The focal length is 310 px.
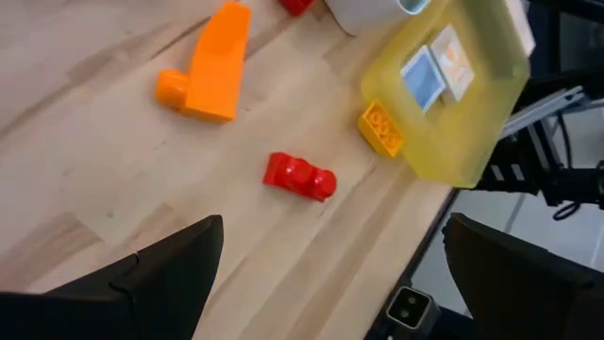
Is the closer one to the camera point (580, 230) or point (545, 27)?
point (545, 27)

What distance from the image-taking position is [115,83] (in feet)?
0.740

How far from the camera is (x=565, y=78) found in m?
0.474

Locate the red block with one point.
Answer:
(299, 177)

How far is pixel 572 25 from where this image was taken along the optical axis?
4.638ft

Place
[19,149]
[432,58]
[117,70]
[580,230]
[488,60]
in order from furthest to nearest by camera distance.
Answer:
[580,230] > [488,60] > [432,58] > [117,70] > [19,149]

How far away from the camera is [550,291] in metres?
0.063

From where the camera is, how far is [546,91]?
49.3 centimetres

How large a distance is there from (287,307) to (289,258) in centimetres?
4.9

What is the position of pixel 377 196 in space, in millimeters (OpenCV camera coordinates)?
(88, 29, 372)

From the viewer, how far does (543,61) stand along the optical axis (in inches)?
54.69

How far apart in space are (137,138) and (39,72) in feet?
0.232

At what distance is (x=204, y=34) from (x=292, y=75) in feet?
0.331

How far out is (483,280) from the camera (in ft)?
0.272

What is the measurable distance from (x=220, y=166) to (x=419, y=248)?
295 mm

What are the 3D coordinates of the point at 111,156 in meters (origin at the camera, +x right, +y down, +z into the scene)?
(-0.142, -0.012, 0.224)

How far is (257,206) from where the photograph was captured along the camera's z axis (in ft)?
0.941

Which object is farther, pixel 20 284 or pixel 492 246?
pixel 20 284
